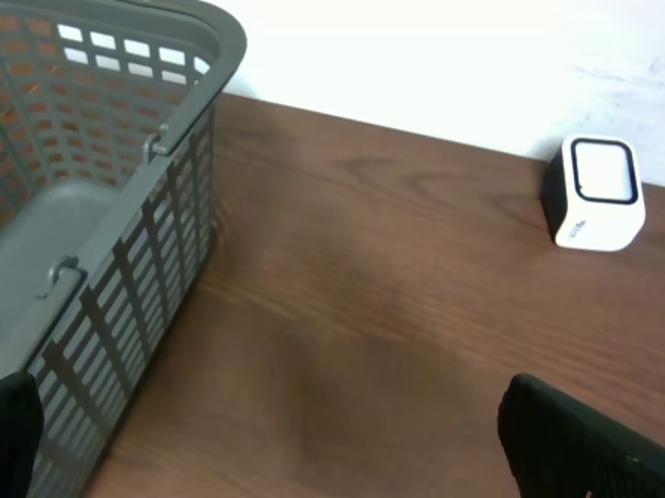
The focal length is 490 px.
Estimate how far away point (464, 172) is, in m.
0.668
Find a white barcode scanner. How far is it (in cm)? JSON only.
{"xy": [594, 202], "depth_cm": 55.3}
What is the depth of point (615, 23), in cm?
53.1
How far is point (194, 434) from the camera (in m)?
0.453
